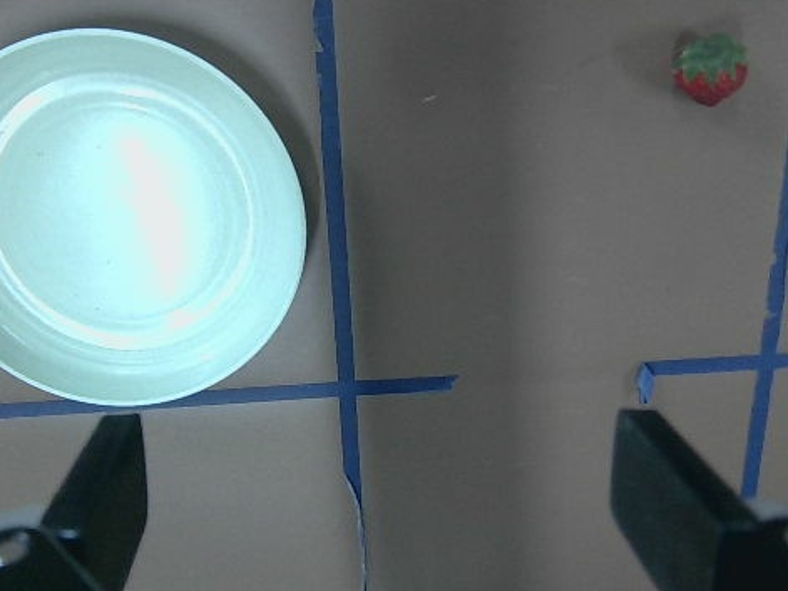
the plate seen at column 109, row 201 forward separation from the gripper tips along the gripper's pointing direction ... 0.250 m
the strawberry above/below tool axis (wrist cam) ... Up: 0.075 m
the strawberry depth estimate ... 0.360 m
